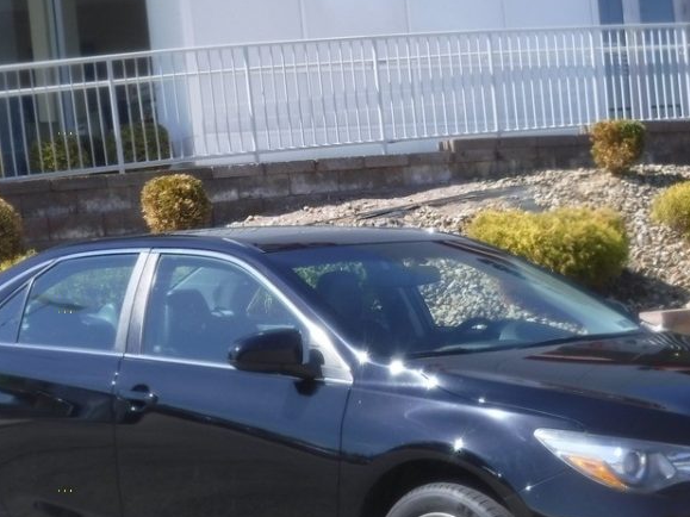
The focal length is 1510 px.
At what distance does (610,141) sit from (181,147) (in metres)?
4.47

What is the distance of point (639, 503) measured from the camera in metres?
4.56

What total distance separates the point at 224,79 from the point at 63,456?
34.6ft

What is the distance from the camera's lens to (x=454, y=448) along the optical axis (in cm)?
490

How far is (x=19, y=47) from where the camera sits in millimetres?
20866

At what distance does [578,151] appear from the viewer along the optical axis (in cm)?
1662

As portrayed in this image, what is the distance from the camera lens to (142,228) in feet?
47.8

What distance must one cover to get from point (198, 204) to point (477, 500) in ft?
30.9

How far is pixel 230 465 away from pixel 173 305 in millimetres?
827

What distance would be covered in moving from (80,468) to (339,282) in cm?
130

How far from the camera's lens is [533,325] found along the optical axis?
234 inches

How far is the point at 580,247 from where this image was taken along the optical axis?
1206 centimetres

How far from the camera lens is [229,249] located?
6.06 m

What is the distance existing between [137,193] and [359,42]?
3517 millimetres

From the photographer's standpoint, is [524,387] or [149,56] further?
[149,56]

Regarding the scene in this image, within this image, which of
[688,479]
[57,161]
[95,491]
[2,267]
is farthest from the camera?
[57,161]

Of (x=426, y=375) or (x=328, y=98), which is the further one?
(x=328, y=98)

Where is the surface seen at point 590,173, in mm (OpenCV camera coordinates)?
(2583, -897, 15902)

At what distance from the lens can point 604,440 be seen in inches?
185

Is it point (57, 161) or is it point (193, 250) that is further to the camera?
point (57, 161)

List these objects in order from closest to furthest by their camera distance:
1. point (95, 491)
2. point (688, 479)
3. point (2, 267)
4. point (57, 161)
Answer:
1. point (688, 479)
2. point (95, 491)
3. point (2, 267)
4. point (57, 161)

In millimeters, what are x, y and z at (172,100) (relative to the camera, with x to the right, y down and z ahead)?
(-1828, -1669, 16182)

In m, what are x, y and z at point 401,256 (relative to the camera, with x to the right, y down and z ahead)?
(0.23, -0.01, 6.15)
